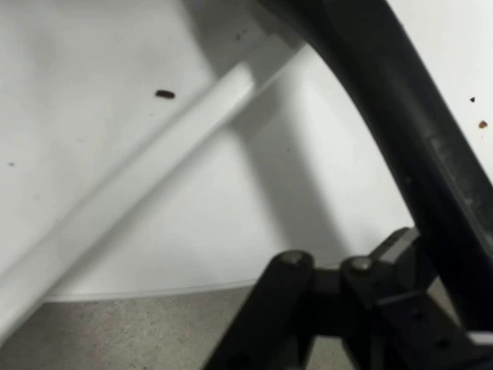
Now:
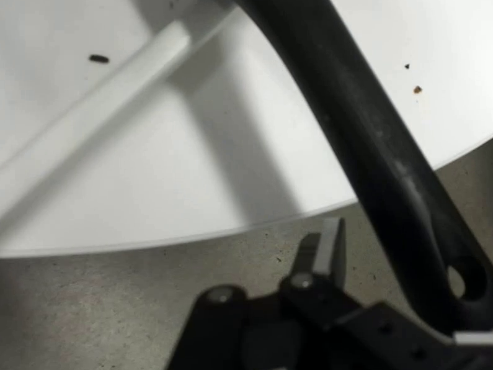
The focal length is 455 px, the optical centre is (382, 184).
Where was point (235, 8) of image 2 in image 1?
[305, 46]
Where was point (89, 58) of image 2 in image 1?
[155, 93]
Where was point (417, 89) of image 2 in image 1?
[482, 123]
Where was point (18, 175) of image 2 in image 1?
[84, 225]
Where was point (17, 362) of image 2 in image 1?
[54, 360]
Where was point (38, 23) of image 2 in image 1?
[104, 58]
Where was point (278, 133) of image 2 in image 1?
[338, 171]
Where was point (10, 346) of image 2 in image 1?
[49, 343]
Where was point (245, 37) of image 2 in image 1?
[308, 70]
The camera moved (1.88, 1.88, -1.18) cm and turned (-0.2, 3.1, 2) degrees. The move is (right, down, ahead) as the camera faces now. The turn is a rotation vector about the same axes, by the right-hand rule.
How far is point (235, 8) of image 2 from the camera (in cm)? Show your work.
In image 1: (305, 46)
Lens distortion: small
Corrected for the turn = (305, 46) rotated by (0.2, -3.1, -2) degrees = (274, 46)
Parallax in x = 274 - 235 = 39 px
Pixels from centre = 274 - 382 = -108 px
Depth = (focal length * move right - pixels from centre * move ahead) / parallax = (455 * 1.88 - (-108) * (-1.18)) / 39 = (855.4 - 127.44) / 39 = 727.96 / 39 = 18.7 cm
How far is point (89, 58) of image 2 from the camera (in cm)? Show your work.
In image 1: (155, 93)
Lens distortion: small
Corrected for the turn = (155, 93) rotated by (0.2, -3.1, -2) degrees = (120, 97)
Parallax in y = 97 - 58 = 39 px
Pixels from centre = 97 - 184 = -87 px
Depth = (focal length * move down - pixels from centre * move ahead) / parallax = (455 * 1.88 - (-87) * (-1.18)) / 39 = (855.4 - 102.66) / 39 = 752.74 / 39 = 19.3 cm
